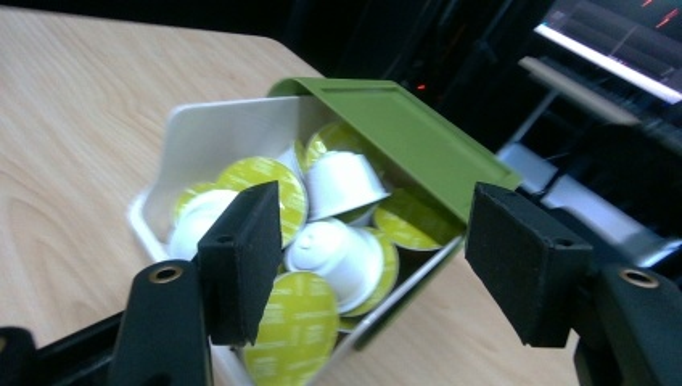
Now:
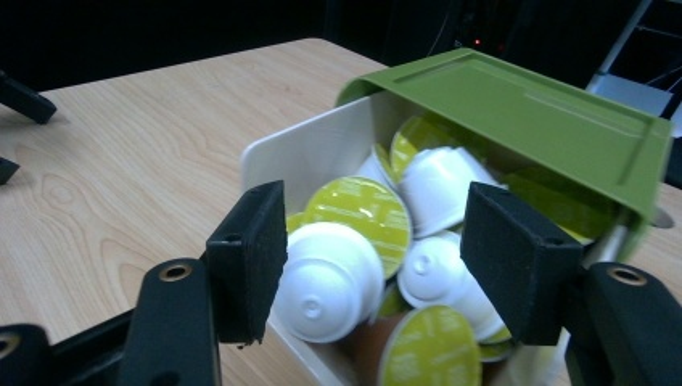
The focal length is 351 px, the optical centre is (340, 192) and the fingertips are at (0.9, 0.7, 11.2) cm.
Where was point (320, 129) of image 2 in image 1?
[250, 114]
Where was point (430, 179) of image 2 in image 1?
[330, 174]
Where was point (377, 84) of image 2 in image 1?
[306, 87]
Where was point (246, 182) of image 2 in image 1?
[169, 147]
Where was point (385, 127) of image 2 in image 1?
[306, 127]
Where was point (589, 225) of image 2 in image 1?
[443, 236]
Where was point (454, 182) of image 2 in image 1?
[349, 180]
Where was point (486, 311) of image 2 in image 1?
[351, 288]
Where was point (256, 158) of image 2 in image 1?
[183, 124]
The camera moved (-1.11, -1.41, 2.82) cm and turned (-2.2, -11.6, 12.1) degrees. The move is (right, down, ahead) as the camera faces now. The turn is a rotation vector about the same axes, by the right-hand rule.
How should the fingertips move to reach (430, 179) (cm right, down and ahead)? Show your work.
Match in image 1: (330, 174)
Lens distortion: small
Without the rotation = (330, 174) rotated by (2.2, 11.6, -12.1) degrees = (396, 155)
Parallax in x = 396 - 430 = -34 px
Pixels from centre = 396 - 340 = 56 px
Depth = (focal length * move right - pixels from centre * move ahead) / parallax = (351 * (-1.11) - 56 * 2.82) / (-34) = (-389.61 - 157.92) / (-34) = -547.53 / (-34) = 16.1 cm
Right of the camera = (x - centre x) * depth / focal length = (430 - 340) * 16.1 / 351 = 4.1 cm
Down from the camera = (y - centre y) * depth / focal length = (179 - 192) * 16.1 / 351 = -0.6 cm
Offset = (right, down, depth) - fingertips = (4.1, -0.6, 16.1) - (0.9, 0.7, 11.2) = (3.2, -1.3, 4.9) cm
Between the fingers? no
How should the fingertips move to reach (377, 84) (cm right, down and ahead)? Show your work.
Match in image 1: (306, 87)
Lens distortion: small
Without the rotation = (306, 87) rotated by (2.2, 11.6, -12.1) degrees = (354, 75)
Parallax in x = 354 - 377 = -23 px
Pixels from centre = 354 - 340 = 14 px
Depth = (focal length * move right - pixels from centre * move ahead) / parallax = (351 * (-1.11) - 14 * 2.82) / (-23) = (-389.61 - 39.48) / (-23) = -429.09 / (-23) = 18.7 cm
Right of the camera = (x - centre x) * depth / focal length = (377 - 340) * 18.7 / 351 = 2.0 cm
Down from the camera = (y - centre y) * depth / focal length = (84 - 192) * 18.7 / 351 = -5.8 cm
Offset = (right, down, depth) - fingertips = (2.0, -5.8, 18.7) - (0.9, 0.7, 11.2) = (1.1, -6.5, 7.5) cm
Between the fingers? no
